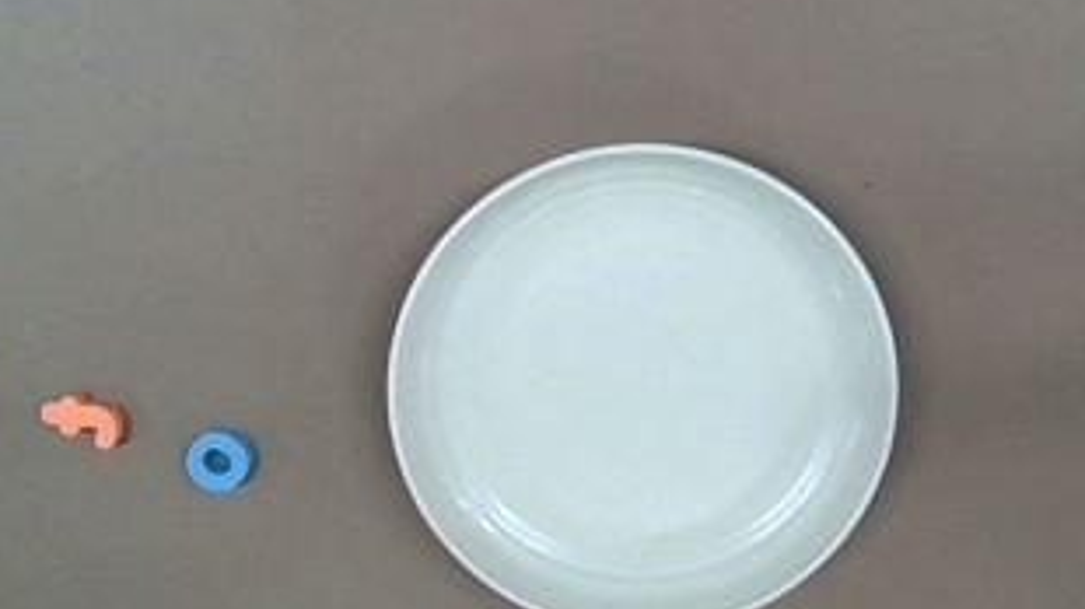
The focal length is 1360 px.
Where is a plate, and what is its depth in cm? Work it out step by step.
Pixel: (645, 351)
Opposite edges: (390, 388), (897, 388)
Size in pixels = 897 − 390 = 507 px
Physical size ≈ 19.7 cm
Distance = focal length × physical size ÷ size in pixels = 1360 × 19.7 ÷ 507 = 52.8 cm
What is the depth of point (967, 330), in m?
0.547
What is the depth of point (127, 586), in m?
0.564
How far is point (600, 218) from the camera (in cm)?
53.3
